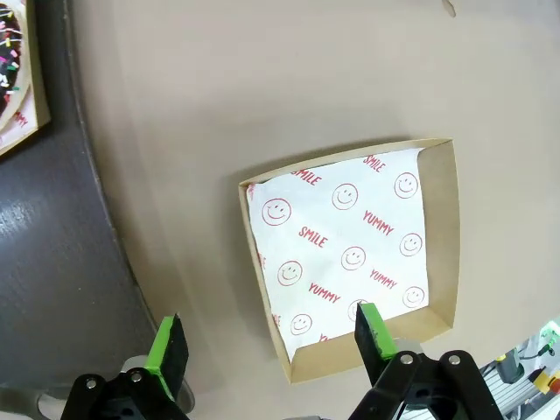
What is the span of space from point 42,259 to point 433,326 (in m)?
0.295

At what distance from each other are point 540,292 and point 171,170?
1.288 feet

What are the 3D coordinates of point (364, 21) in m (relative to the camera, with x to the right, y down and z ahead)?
(0.059, -0.129, 0.176)

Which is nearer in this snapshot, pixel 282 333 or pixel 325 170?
pixel 325 170

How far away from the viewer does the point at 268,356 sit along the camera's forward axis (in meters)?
0.229

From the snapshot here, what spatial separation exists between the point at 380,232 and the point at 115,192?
17.8 centimetres

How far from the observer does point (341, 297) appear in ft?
0.723

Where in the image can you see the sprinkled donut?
[6, 52]

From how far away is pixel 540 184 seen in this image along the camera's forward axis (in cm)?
22.7

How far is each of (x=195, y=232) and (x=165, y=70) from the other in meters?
0.103

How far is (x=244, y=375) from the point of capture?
0.758 feet

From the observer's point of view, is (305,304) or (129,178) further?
(305,304)

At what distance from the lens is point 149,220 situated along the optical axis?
7.54 inches

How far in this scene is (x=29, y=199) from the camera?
172 millimetres

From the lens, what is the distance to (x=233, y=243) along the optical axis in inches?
7.97

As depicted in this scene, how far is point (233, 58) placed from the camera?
17.4cm

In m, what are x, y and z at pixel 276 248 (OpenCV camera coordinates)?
(0.002, 0.020, 0.202)

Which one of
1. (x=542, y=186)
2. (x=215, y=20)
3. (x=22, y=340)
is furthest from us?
(x=542, y=186)
